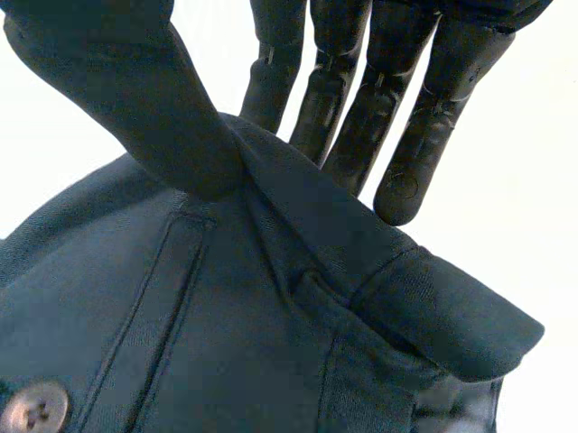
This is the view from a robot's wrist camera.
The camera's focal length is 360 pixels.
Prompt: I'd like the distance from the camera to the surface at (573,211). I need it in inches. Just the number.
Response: 17.6

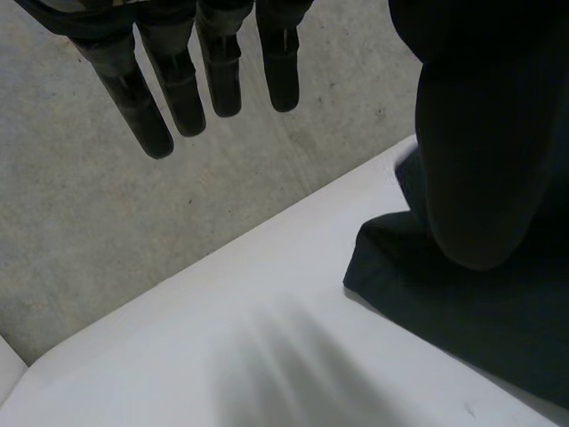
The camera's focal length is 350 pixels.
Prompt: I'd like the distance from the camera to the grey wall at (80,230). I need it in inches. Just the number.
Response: 22.3

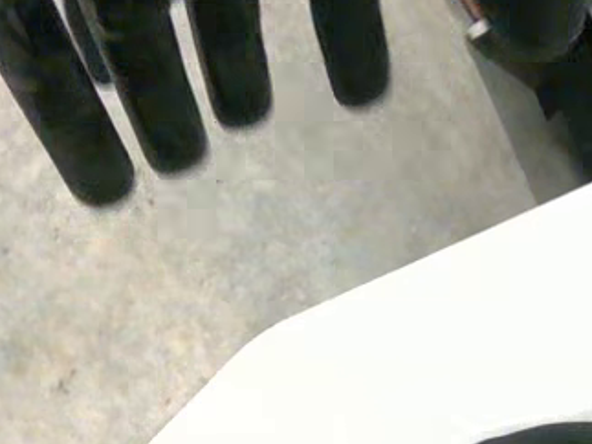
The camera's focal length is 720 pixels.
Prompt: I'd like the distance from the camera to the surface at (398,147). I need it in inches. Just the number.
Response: 49.8

